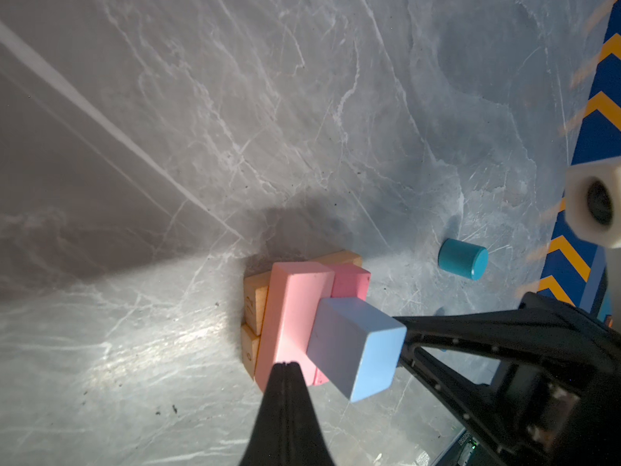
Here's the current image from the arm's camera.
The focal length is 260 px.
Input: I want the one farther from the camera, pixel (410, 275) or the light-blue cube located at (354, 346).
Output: pixel (410, 275)
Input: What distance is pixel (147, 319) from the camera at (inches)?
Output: 4.3
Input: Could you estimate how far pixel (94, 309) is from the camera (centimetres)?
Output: 9.6
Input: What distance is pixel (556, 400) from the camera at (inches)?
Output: 4.8
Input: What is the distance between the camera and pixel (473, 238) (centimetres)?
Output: 30.7
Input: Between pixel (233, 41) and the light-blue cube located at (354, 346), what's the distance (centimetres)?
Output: 13.0
